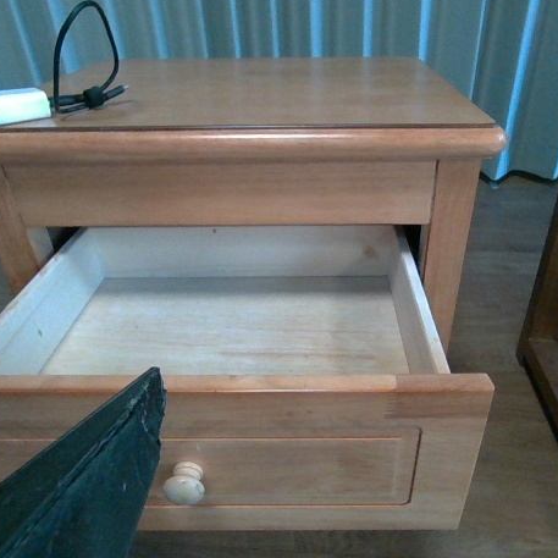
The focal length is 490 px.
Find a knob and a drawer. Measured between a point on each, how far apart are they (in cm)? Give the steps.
Knob: at (184, 490), depth ≈ 29.2 cm
Drawer: at (320, 410), depth ≈ 28.2 cm
Difference in the image plane ≈ 9.6 cm
Depth difference = 29.2 − 28.2 = 1.0 cm
Straight-line distance = √(difference in the image plane² + depth difference²) = √(9.6² + 1.0²) = 9.7 cm
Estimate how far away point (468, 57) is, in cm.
150.1
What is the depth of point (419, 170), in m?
0.414
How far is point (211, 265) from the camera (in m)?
0.558
